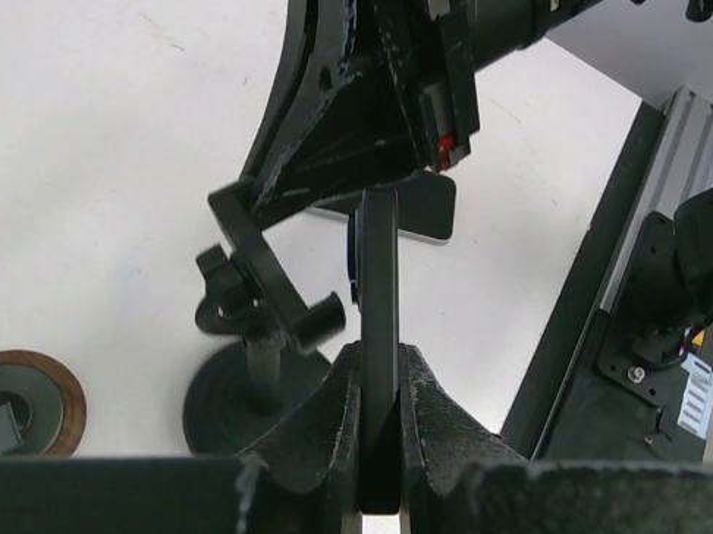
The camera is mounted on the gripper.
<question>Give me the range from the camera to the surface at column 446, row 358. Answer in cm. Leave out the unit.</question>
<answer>46</answer>
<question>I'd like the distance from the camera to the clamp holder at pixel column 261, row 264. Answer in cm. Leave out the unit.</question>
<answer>23</answer>
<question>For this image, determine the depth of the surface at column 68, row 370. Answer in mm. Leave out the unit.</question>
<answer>395</answer>
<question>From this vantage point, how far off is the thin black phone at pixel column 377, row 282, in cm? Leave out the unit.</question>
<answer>12</answer>
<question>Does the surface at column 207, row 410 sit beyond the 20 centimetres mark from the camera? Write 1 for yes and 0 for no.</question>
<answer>1</answer>
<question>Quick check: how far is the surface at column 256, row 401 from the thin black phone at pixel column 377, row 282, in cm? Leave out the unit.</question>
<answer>30</answer>
